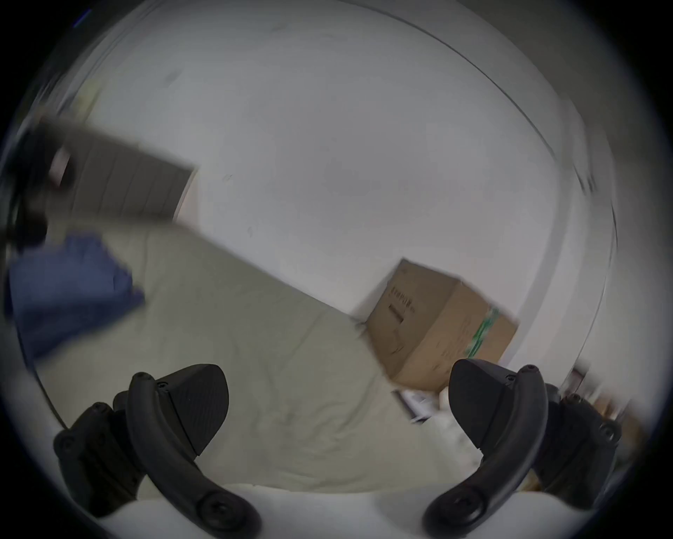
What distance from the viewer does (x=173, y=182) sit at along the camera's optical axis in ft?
2.86

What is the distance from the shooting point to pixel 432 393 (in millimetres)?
690

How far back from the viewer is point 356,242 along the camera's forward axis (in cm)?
118.8

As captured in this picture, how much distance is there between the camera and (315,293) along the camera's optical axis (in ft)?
4.00

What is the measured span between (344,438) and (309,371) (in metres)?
0.23

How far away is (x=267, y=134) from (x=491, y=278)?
1924mm

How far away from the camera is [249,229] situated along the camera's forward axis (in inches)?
44.67

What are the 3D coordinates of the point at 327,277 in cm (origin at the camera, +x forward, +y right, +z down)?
(120.9, -5.0, 4.5)

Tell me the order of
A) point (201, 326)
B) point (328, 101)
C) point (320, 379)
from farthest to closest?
point (328, 101) → point (320, 379) → point (201, 326)

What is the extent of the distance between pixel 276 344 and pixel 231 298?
264 millimetres

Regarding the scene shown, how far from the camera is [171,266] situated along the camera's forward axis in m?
0.61

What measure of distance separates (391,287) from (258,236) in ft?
2.82

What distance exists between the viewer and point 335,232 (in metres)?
1.17

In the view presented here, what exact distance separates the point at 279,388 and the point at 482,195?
1666mm

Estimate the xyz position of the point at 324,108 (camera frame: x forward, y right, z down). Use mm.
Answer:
(1028, -74, -1053)

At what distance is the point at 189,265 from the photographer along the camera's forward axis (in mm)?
697

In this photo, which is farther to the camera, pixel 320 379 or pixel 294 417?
pixel 320 379

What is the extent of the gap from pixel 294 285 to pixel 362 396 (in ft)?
2.65

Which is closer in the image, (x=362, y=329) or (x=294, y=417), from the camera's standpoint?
(x=294, y=417)

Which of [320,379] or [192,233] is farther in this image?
[192,233]

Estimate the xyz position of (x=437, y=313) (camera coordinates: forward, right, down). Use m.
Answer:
(0.659, 0.369, 0.159)

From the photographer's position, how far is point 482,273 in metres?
1.26

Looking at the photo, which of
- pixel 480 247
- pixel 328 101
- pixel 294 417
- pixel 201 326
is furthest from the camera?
pixel 480 247
